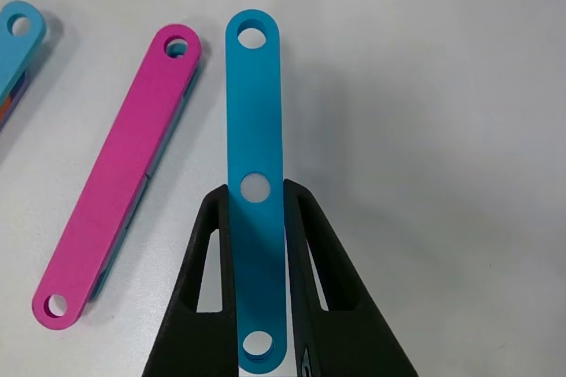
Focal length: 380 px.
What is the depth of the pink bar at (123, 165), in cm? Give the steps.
Real span ≈ 13.0 cm
Edges: (48, 328), (187, 27)
Apparent span = sqrt((187 - 48)^2 + (328 - 27)^2) = 332 px
Distance from the camera = focal length * real span / apparent span = 380 * 13.0 / 332 = 14.9 cm
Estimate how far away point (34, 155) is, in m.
0.162
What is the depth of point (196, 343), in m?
0.079
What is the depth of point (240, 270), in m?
0.124
